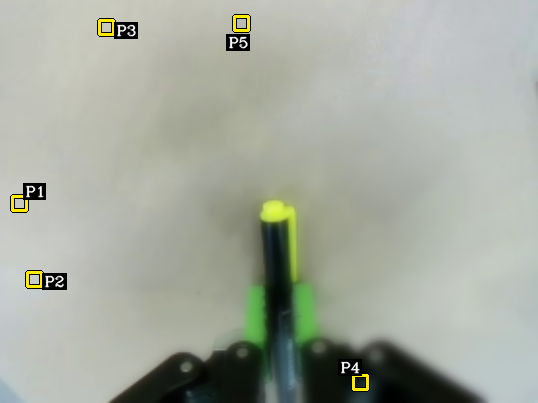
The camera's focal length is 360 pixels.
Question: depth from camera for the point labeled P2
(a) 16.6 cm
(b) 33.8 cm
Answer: a

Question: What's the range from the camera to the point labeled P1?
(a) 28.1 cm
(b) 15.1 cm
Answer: b

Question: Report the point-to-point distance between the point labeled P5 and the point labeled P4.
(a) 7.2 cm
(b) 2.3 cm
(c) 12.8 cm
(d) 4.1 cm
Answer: c

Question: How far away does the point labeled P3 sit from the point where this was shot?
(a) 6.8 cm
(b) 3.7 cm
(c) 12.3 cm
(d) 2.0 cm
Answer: c

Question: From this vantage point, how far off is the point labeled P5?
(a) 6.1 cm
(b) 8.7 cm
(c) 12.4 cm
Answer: c

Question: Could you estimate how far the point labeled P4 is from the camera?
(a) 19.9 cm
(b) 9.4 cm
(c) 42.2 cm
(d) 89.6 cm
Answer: b

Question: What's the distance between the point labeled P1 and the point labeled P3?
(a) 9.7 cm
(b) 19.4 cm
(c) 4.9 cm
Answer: a

